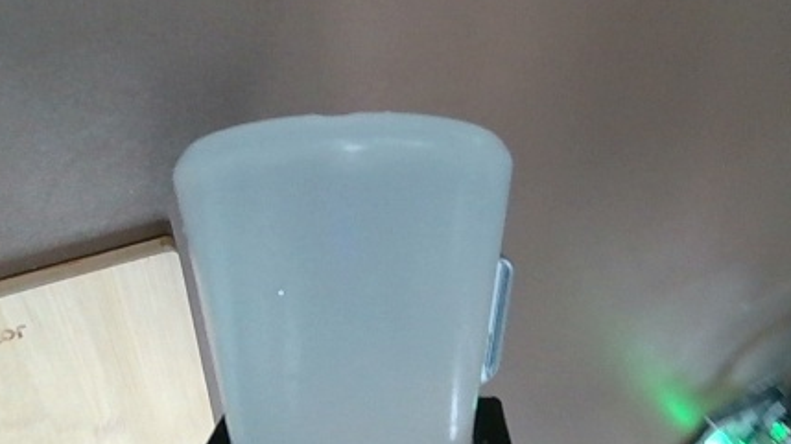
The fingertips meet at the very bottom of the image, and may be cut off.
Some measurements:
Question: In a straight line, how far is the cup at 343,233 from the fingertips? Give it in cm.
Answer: Estimated at 6.7 centimeters.

